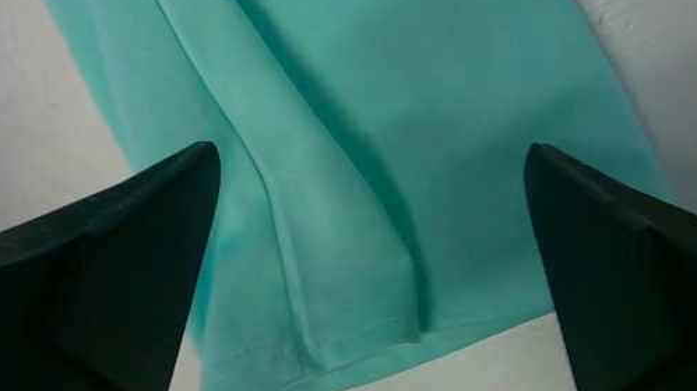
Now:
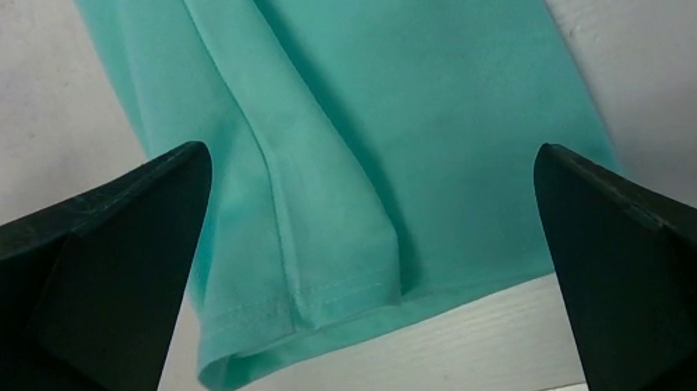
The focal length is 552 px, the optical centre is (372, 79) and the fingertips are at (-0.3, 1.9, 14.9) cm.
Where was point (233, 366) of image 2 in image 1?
out of view
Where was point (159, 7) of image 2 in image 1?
[138, 18]
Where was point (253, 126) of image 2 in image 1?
[247, 144]
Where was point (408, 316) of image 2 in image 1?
[431, 350]
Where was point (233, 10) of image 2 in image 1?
[218, 17]
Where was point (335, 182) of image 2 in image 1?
[341, 203]
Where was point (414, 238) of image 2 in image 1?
[432, 263]
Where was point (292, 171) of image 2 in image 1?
[293, 192]
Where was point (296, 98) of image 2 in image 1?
[292, 111]
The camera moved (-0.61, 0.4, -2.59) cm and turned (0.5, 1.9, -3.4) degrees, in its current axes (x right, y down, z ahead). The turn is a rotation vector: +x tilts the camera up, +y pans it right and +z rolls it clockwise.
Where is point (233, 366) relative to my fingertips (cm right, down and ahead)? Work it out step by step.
In image 1: out of view, so can't triangulate
Depth by eye ≈ 23.8 cm
Right of the camera ≈ -6.1 cm
Down from the camera ≈ 12.5 cm
Offset = (right, down, depth) − fingertips = (-6.1, 12.5, 23.8) − (-0.3, 1.9, 14.9) = (-5.8, 10.6, 8.9) cm
Between the fingers? no
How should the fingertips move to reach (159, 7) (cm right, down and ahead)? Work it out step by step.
In image 1: (138, 18)
Lens distortion: small
Corrected for the turn = (138, 18) rotated by (-0.5, -1.9, 3.4) degrees = (120, 8)
Disparity in x = 120 − 159 = -39 px
Pixels from centre = 120 − 372 = -252 px
Depth = (focal length × move right − pixels from centre × move ahead) ÷ disparity = (552 × (-0.61) − (-252) × (-2.59)) ÷ (-39) = (-336.72 − 652.68) ÷ (-39) = -989.4 ÷ (-39) = 25.4 cm
Right of the camera = (x − centre x) × depth ÷ focal length = (159 − 372) × 25.4 ÷ 552 = -9.8 cm
Down from the camera = (y − centre y) × depth ÷ focal length = (7 − 79) × 25.4 ÷ 552 = -3.3 cm
Offset = (right, down, depth) − fingertips = (-9.8, -3.3, 25.4) − (-0.3, 1.9, 14.9) = (-9.5, -5.2, 10.5) cm
Between the fingers? no
